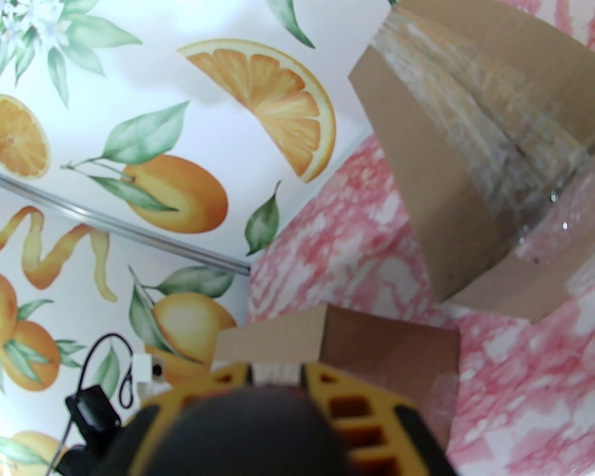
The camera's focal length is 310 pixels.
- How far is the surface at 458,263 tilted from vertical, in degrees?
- 86 degrees
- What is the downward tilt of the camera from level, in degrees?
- 25 degrees
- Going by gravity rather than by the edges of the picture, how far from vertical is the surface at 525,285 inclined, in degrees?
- 1 degree
